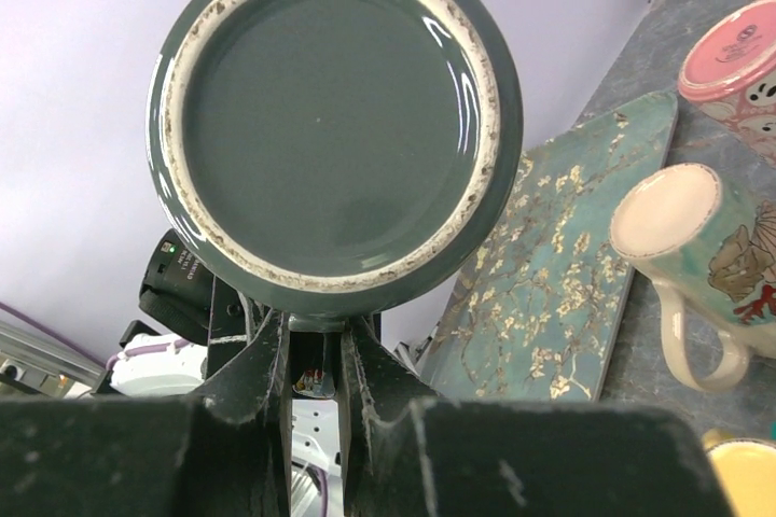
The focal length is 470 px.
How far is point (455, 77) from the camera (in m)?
0.098
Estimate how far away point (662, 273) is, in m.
0.305
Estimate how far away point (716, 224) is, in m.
0.277
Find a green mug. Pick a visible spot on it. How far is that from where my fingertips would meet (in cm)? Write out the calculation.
Where the fingertips would meet: at (318, 312), depth ~ 15.0 cm
Green mug: at (336, 107), depth ~ 10.2 cm
Ahead = object depth - fingertip depth = 10.2 - 15.0 = -4.8 cm
Right of the fingertips ~ 0.5 cm
Down from the fingertips ~ -5.0 cm
Straight-line distance = sqrt(ahead**2 + right**2 + down**2) = sqrt((-4.8)**2 + 0.5**2 + (-5.0)**2) = 6.9 cm
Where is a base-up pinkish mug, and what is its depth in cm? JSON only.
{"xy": [730, 81], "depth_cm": 33.7}
